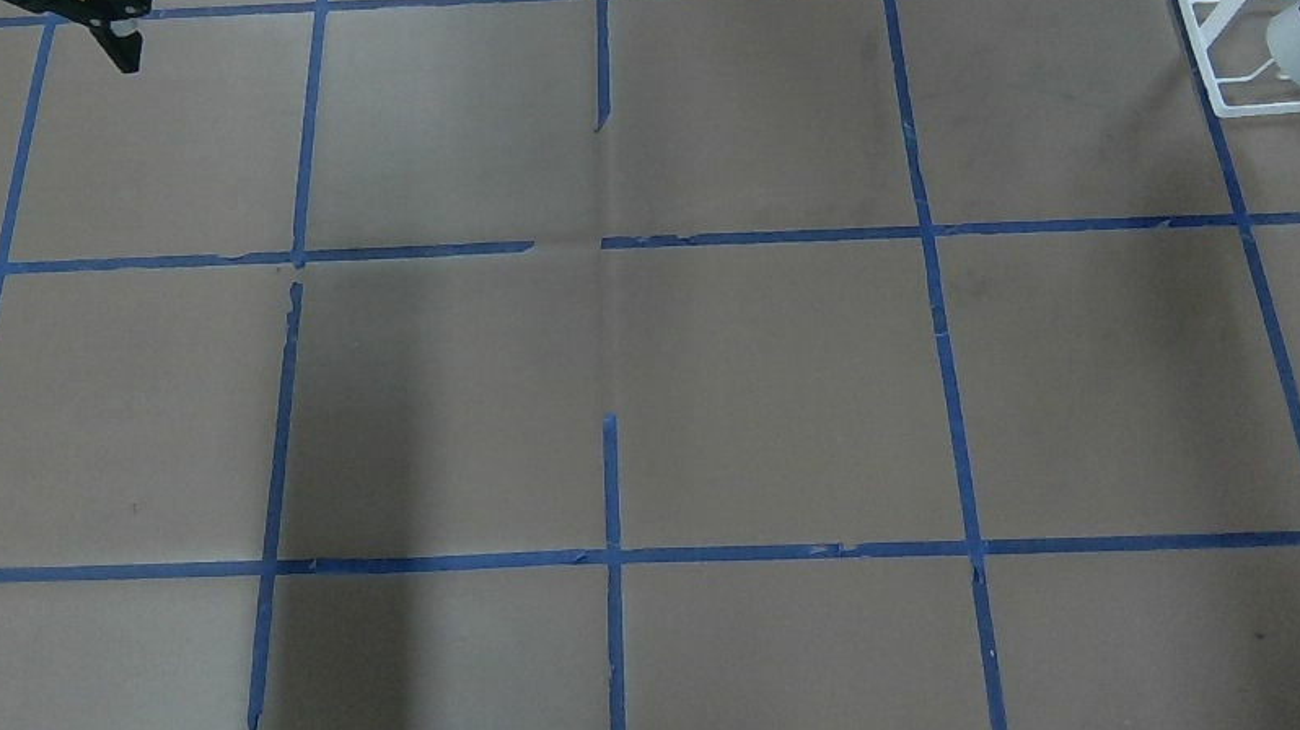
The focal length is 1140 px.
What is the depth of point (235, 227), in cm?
90.9
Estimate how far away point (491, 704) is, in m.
0.749
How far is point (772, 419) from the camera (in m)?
0.822
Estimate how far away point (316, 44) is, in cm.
98.1
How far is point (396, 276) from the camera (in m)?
0.880
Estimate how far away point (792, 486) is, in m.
0.800
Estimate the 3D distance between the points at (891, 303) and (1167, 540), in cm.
24.2
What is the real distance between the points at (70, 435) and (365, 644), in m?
0.275
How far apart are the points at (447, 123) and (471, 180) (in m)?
0.060
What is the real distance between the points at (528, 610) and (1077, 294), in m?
0.462
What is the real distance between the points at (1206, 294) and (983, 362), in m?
0.175
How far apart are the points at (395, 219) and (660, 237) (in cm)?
21.0
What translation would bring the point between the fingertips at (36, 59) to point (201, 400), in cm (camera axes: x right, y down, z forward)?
-2.7, 19.9, 31.3
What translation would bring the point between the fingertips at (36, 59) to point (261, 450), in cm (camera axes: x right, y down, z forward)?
2.4, 23.3, 29.2
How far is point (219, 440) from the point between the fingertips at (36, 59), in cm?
37.4
